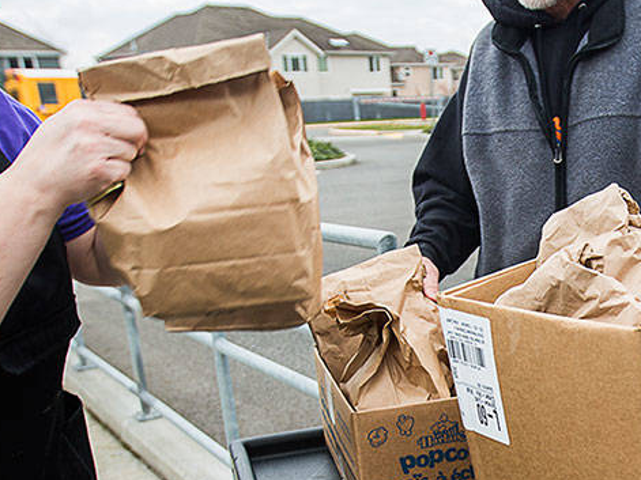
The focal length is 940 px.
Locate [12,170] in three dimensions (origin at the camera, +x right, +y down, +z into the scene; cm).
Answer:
(-33, -7, 114)

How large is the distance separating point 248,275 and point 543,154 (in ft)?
4.33

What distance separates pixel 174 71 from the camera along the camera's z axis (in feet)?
3.65

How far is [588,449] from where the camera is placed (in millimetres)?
970

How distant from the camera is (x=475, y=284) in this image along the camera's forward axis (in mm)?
1210

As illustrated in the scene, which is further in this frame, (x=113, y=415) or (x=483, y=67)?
(x=113, y=415)

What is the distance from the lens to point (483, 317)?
106 cm

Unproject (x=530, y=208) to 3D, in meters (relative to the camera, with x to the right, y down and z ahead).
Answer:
(0.51, -0.08, 2.27)

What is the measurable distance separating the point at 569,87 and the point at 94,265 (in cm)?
116

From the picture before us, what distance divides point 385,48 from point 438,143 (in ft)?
238

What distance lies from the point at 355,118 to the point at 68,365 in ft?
139

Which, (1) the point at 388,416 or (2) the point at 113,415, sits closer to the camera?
(1) the point at 388,416

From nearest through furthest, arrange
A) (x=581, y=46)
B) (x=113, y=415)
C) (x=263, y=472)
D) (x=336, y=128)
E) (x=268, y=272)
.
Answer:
(x=268, y=272) < (x=263, y=472) < (x=581, y=46) < (x=113, y=415) < (x=336, y=128)

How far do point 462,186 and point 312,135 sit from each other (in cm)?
3166

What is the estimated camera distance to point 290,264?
1.11 m

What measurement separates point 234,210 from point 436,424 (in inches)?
18.3

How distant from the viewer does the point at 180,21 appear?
5625 centimetres

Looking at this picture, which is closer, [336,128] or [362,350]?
[362,350]

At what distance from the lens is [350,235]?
8.88 feet

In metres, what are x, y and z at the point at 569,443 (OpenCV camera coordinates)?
(0.27, 0.22, 1.00)

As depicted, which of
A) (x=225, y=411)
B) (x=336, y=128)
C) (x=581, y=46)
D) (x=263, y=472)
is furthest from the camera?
(x=336, y=128)

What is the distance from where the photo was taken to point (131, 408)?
508cm

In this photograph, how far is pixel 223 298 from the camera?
1.14m
